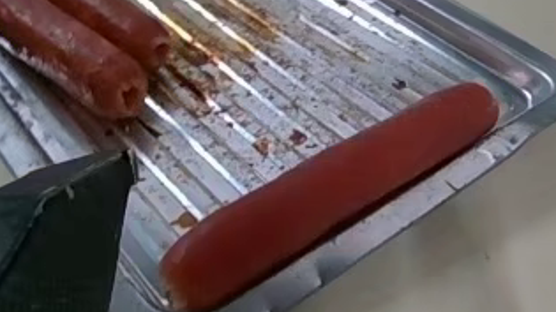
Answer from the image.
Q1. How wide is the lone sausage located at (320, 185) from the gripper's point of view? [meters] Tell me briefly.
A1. Width-wise, the lone sausage located at (320, 185) comes in at 0.017 meters.

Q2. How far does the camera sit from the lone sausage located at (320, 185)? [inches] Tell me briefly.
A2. The range from the camera to the lone sausage located at (320, 185) is 5.7 inches.

